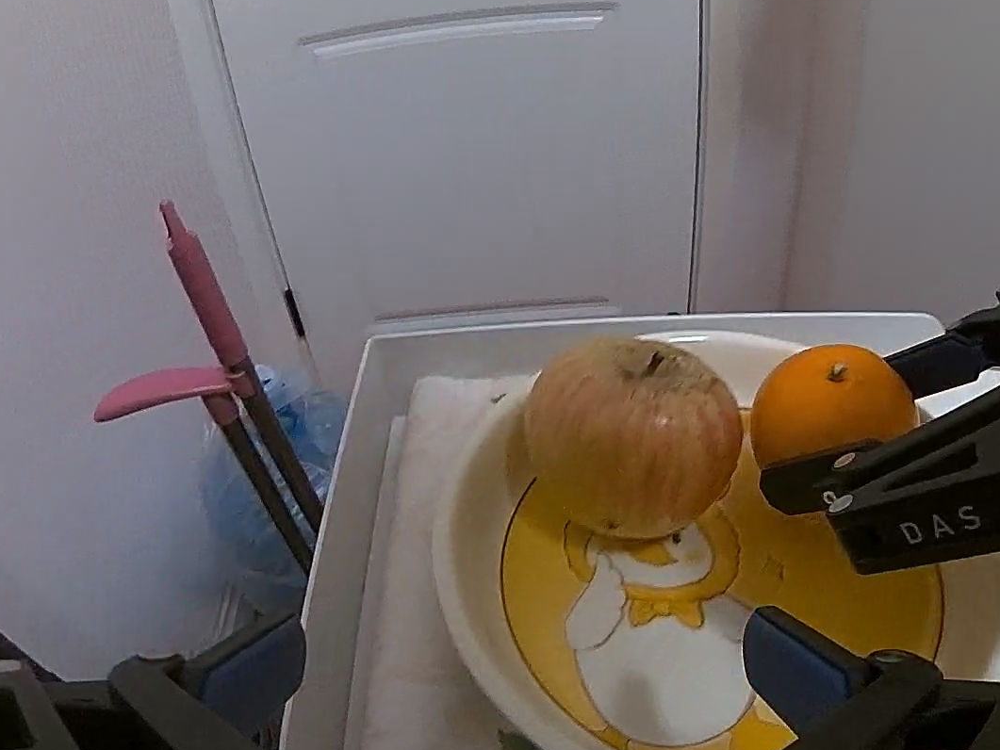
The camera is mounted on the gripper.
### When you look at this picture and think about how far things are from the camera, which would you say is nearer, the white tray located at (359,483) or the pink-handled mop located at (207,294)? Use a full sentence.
The white tray located at (359,483) and the pink-handled mop located at (207,294) differ in depth, and the closer of them is the white tray.

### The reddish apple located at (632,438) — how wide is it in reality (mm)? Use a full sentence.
To grasp the reddish apple located at (632,438), the gripper must open about 72 millimetres.

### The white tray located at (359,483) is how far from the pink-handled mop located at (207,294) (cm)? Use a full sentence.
The Euclidean distance from the pink-handled mop located at (207,294) to the white tray located at (359,483) measures 20.7 centimetres.

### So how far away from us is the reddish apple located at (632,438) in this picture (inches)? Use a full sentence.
The reddish apple located at (632,438) appears at a camera distance of 8.2 inches.

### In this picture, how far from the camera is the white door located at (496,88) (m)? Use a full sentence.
In camera coordinates, the white door located at (496,88) has a depth of 1.007 metres.

